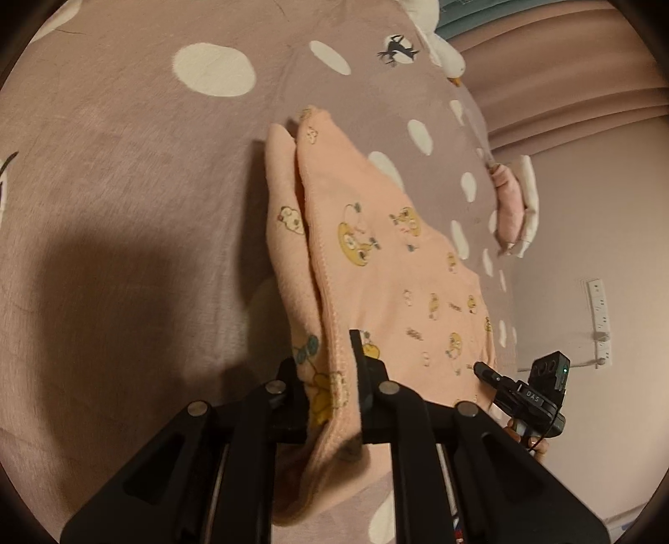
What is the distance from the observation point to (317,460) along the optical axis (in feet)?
0.21

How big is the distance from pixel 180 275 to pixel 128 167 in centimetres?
6.0

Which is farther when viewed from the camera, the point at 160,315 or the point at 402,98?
the point at 402,98

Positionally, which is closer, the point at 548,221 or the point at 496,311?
the point at 496,311

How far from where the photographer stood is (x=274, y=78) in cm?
16.2

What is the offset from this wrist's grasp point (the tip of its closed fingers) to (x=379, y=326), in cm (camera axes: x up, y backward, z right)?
(0.1, -3.1, 2.9)

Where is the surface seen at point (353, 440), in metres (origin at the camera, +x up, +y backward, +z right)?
(-0.053, -0.069, 0.006)

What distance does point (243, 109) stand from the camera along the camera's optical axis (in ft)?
0.45

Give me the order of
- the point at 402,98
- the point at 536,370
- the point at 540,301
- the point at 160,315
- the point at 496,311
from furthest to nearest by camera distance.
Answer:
the point at 540,301 → the point at 496,311 → the point at 402,98 → the point at 536,370 → the point at 160,315

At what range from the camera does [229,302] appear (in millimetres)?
108

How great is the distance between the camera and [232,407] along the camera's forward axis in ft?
0.24

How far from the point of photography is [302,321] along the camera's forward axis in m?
0.09

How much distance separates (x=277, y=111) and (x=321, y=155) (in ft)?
0.17

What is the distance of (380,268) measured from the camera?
17.9cm

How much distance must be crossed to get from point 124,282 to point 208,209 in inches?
2.12

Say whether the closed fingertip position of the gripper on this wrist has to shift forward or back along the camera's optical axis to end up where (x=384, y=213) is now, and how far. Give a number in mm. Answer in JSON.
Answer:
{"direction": "forward", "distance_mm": 77}

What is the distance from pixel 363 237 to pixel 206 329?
0.12 metres

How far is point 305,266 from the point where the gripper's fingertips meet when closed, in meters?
0.05

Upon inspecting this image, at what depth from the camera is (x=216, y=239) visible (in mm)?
111

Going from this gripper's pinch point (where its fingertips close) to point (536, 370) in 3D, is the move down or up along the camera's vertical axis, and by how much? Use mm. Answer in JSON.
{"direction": "down", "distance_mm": 104}

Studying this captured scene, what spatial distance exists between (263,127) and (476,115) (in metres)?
1.16

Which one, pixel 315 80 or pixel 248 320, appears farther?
pixel 315 80

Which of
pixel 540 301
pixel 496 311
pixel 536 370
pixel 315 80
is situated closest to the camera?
pixel 315 80

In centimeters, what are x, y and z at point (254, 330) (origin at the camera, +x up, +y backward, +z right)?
(-2.6, -11.5, -3.8)

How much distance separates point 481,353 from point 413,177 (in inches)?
10.21

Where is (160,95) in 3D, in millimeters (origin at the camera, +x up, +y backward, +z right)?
(102, -94, -100)

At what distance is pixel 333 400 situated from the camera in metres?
0.07
